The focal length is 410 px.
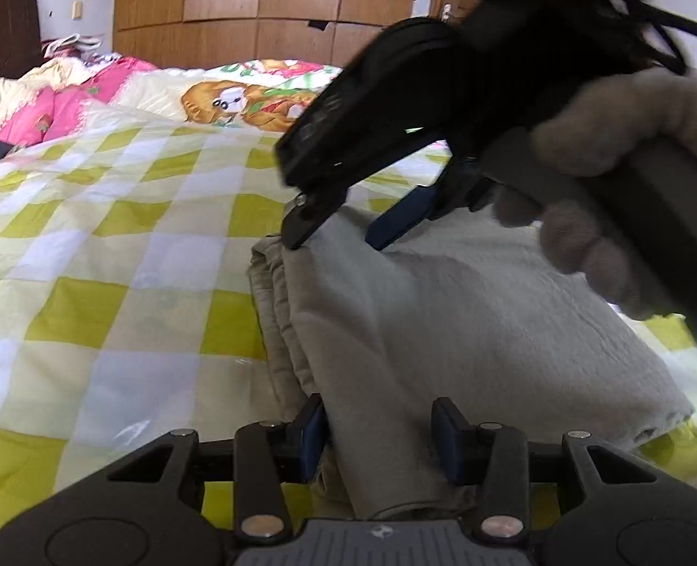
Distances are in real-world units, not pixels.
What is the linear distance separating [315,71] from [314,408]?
103.8 cm

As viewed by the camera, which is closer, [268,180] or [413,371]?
[413,371]

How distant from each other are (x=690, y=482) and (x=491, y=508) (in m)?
0.175

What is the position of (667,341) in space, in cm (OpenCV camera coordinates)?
(25.1, 4.3, 24.7)

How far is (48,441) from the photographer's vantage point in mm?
134

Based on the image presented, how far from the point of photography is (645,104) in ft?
0.273

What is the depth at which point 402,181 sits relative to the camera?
0.418 meters

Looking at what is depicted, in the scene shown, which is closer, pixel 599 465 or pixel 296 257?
pixel 599 465

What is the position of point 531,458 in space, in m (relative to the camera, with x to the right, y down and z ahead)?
(0.044, 0.042, 0.084)

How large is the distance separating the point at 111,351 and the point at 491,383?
7.18 inches

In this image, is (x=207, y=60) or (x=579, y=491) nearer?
(x=579, y=491)

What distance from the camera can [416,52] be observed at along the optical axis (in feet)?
0.369

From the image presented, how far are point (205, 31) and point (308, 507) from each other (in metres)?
2.327

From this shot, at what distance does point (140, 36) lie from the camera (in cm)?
172.5

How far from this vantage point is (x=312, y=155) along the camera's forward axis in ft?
0.501

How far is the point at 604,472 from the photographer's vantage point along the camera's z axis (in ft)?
0.232

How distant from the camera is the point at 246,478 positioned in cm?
7.3

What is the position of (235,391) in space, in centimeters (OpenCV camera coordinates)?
(-5.1, 4.7, 17.2)

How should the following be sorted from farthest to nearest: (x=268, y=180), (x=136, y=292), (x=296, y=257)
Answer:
(x=268, y=180)
(x=136, y=292)
(x=296, y=257)

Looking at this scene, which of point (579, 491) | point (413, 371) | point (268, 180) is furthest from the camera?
point (268, 180)

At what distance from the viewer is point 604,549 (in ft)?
0.142

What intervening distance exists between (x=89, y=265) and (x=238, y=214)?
0.121m
